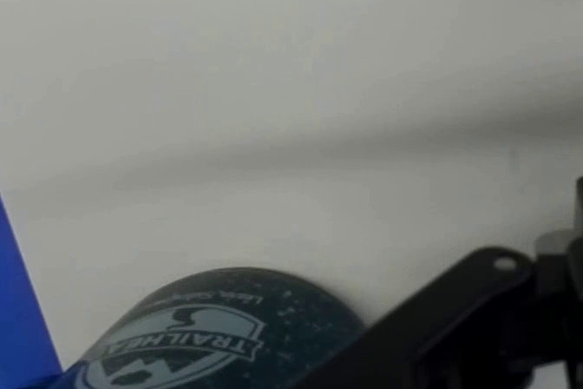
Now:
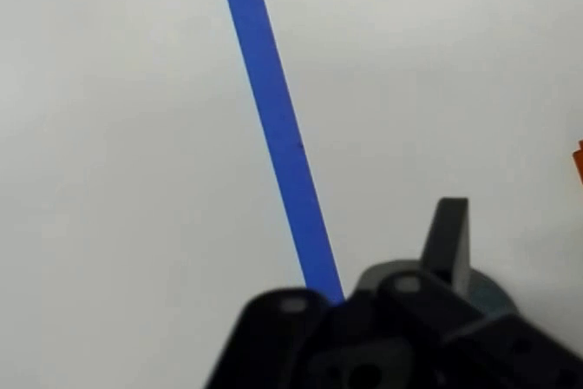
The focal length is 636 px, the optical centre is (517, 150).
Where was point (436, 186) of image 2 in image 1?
[231, 142]
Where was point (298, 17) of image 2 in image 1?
out of view
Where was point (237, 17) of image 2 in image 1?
out of view
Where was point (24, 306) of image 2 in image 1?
out of view
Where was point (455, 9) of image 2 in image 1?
out of view
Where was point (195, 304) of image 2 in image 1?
out of view
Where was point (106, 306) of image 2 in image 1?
out of view
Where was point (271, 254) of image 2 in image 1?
out of view
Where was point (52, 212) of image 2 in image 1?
out of view
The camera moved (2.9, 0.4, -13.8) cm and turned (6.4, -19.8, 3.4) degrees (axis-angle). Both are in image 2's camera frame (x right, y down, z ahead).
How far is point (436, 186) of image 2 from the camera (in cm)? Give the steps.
In image 1: (231, 142)
Lens distortion: small
Without the rotation = (231, 142) rotated by (-6.4, 19.8, -3.4) degrees = (469, 221)
Shift in y = 221 − 186 = 35 px
Pixels from centre = 221 − 150 = 71 px
Depth = (focal length × move down − pixels from centre × move ahead) ÷ shift = (636 × 0.4 − 71 × (-13.8)) ÷ 35 = (254.4 − (-979.8)) ÷ 35 = 1234.2 ÷ 35 = 35.3 cm
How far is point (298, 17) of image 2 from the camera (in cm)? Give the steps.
In image 1: out of view, so can't triangulate
Depth by eye ≈ 35.8 cm
